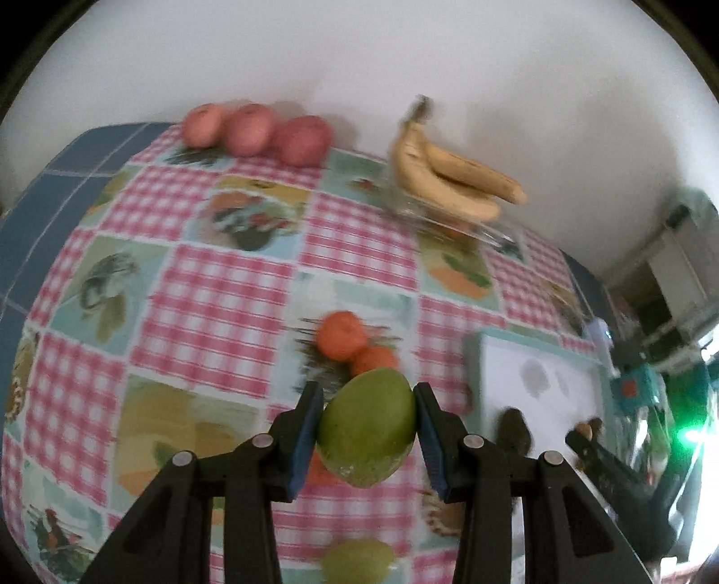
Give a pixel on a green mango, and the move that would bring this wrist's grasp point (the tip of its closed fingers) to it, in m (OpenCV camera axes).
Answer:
[366, 427], offset (0.001, 0.005, -0.038)

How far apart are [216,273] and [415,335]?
0.622 ft

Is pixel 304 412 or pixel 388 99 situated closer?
pixel 304 412

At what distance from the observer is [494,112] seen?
0.296 m

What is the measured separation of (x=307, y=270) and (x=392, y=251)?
9.7cm

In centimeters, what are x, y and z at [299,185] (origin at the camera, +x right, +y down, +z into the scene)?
(-7.8, -15.9, 30.2)

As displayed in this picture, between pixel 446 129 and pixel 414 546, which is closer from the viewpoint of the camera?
pixel 414 546

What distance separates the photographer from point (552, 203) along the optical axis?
0.409 m

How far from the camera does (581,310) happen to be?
41.6 cm

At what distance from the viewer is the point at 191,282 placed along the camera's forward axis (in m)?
0.204

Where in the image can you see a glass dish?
[450,225]

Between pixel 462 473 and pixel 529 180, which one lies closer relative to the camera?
pixel 462 473

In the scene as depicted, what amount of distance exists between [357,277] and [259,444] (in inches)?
7.95

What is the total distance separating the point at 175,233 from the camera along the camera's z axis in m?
0.216

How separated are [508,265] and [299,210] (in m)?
0.301

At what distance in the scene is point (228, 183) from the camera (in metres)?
0.265

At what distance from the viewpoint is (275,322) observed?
0.709ft

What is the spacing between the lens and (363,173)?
35.8cm

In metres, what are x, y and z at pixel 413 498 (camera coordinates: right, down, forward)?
(0.039, 0.146, 0.184)
